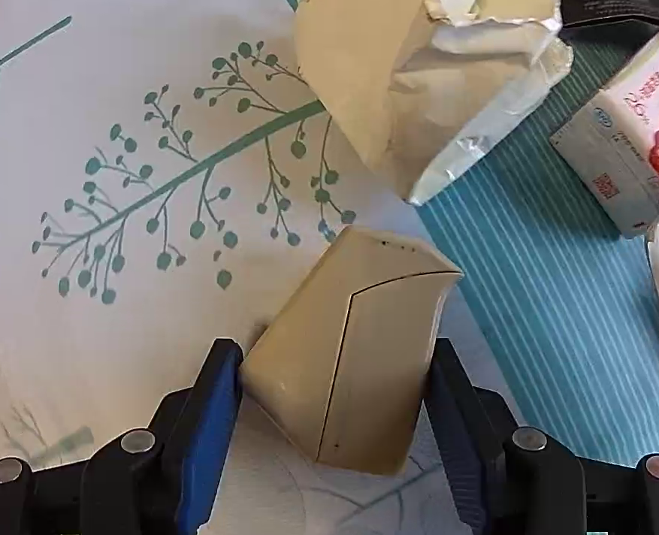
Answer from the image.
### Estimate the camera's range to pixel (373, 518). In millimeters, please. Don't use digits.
One hundred thirty millimetres.

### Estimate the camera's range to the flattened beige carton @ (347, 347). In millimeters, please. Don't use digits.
One hundred two millimetres.

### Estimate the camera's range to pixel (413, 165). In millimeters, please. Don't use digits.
One hundred eleven millimetres.

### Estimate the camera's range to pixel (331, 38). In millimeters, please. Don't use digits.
One hundred seven millimetres.

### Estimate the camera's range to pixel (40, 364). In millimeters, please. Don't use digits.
One hundred thirty-five millimetres.

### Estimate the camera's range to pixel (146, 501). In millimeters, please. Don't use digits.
Sixty-nine millimetres.

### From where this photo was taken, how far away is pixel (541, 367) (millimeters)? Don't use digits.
One hundred forty millimetres.

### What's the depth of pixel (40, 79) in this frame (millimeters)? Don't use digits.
One hundred fifty-five millimetres.

